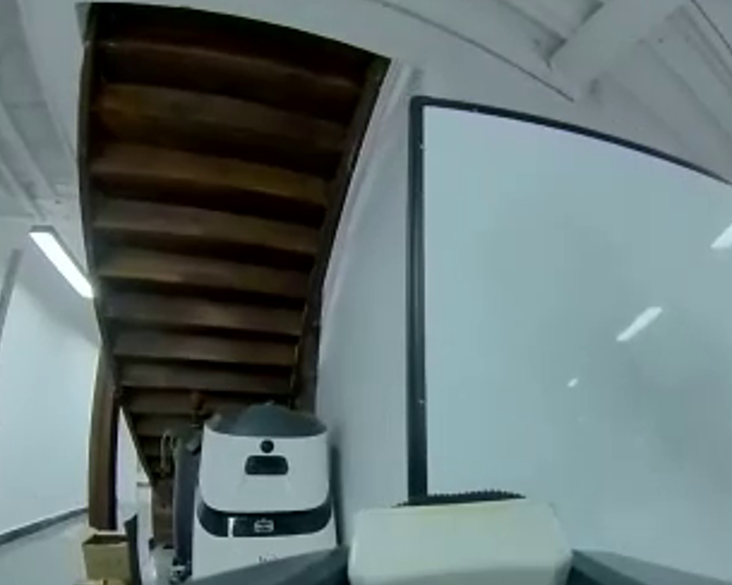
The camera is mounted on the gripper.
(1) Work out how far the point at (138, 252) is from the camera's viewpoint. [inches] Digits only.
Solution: 77.2
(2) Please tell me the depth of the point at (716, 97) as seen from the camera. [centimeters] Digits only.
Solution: 134.4
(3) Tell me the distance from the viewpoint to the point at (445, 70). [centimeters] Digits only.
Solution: 143.5
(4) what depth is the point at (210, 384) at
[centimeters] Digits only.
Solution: 240.8
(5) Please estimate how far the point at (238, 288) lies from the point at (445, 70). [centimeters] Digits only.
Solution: 149.7
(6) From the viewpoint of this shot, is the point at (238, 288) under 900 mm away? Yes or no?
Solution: no
